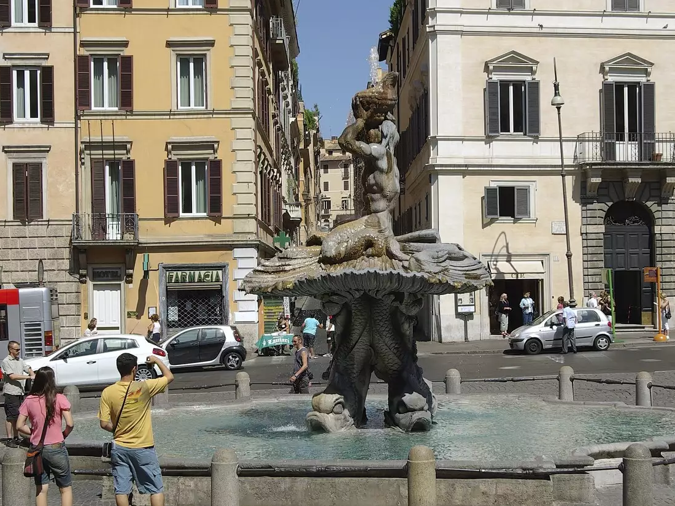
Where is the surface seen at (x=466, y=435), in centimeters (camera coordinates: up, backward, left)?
(-230, -1185, -163)

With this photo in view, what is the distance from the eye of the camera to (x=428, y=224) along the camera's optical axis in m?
36.9

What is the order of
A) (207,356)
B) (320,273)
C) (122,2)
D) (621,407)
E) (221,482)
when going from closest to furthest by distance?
(221,482) → (320,273) → (621,407) → (207,356) → (122,2)

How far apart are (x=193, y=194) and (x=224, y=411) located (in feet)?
61.6

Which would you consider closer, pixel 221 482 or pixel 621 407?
pixel 221 482

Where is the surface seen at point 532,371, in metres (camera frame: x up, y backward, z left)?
(-2.92, -23.09, -4.80)

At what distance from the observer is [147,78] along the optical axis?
32.9m

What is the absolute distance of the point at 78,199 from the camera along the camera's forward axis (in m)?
32.9

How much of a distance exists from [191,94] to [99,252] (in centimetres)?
635

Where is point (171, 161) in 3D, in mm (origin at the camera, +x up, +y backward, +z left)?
(3131, -32668, 5682)

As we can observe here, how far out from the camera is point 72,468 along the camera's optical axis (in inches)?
434

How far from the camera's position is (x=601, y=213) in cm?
3466

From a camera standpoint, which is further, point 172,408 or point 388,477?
point 172,408

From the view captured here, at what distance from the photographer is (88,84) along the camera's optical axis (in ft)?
108

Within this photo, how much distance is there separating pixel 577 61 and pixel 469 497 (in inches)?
1136

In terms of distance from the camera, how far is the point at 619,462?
993 cm

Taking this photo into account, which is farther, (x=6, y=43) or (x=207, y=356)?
(x=6, y=43)

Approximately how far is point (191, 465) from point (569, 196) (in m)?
27.4

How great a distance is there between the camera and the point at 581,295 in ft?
113

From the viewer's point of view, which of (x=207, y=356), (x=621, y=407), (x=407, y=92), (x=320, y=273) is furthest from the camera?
(x=407, y=92)

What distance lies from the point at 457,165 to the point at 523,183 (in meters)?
2.53

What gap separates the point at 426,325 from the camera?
118 feet

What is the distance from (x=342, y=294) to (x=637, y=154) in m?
25.6
